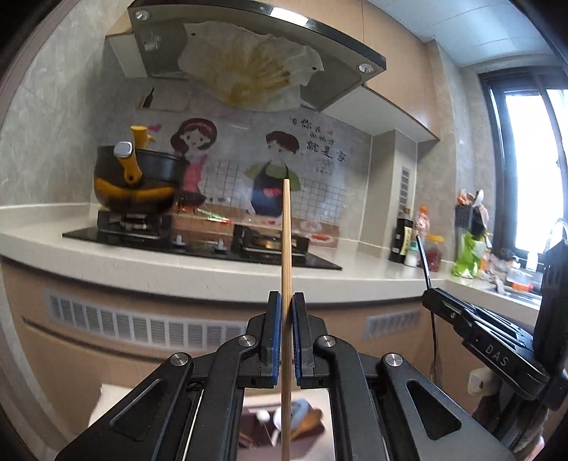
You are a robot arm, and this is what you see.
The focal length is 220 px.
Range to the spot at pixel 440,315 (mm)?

Close to 142 millimeters.

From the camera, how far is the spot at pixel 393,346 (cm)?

Somewhere near 59.1 centimeters.

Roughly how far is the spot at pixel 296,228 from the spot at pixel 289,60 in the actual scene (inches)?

About 28.9 inches apart.

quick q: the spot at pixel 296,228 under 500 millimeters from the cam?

no

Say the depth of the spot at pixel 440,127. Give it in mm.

Its depth is about 837 millimeters.

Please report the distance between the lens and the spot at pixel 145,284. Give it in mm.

It's about 302 millimeters away.

